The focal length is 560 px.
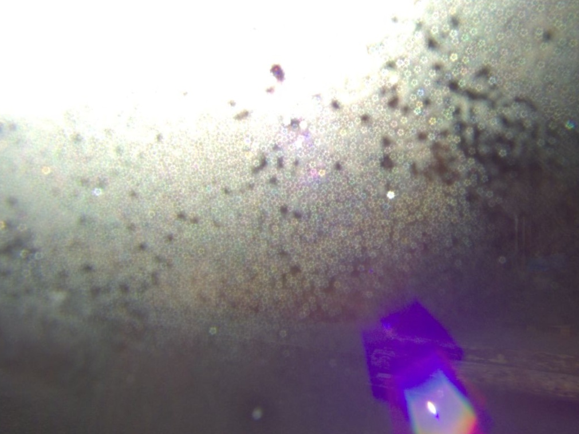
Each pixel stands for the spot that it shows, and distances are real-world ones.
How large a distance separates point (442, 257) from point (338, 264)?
173 centimetres

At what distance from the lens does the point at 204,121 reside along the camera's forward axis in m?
17.6

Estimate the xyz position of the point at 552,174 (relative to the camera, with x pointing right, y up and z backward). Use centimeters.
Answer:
(924, 144, -1894)

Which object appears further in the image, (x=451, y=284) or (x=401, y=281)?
(x=401, y=281)

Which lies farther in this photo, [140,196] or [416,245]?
[140,196]

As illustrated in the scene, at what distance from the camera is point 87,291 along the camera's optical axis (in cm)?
1498

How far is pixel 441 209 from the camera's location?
10186 mm

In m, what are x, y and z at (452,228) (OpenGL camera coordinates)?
(3.07, -0.20, -10.32)

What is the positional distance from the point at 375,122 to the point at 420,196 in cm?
666

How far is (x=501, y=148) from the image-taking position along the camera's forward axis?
16.8 m

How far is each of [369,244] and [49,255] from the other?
9.65 meters

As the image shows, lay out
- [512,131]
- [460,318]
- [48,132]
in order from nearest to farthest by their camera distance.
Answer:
[460,318] → [512,131] → [48,132]

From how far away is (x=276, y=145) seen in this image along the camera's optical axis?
20424mm

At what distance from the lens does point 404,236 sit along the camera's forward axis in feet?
30.6

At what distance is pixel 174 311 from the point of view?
1095 centimetres

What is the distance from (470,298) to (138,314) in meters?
6.04

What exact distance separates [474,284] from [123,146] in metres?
16.8

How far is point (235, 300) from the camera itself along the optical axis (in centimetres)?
1016

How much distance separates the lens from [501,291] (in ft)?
35.1

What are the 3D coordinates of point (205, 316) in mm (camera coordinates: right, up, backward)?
(-1421, -1652, -9938)

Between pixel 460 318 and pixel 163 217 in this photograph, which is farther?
pixel 163 217

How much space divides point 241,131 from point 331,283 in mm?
10405

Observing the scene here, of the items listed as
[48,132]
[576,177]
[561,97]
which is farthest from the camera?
[48,132]
